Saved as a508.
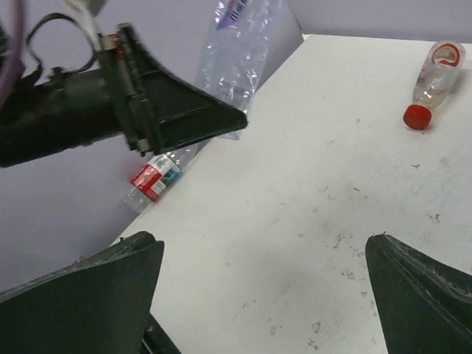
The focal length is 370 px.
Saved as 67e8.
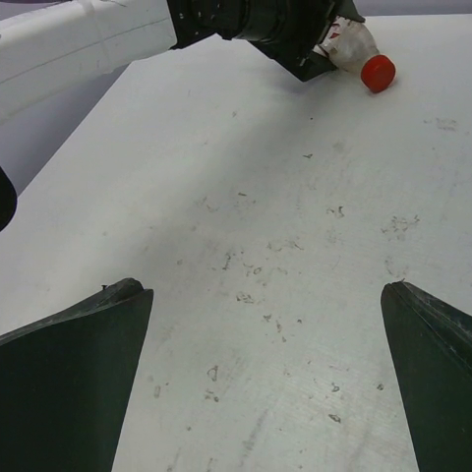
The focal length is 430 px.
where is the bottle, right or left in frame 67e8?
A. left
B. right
B.
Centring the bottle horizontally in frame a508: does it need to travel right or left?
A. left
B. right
A.
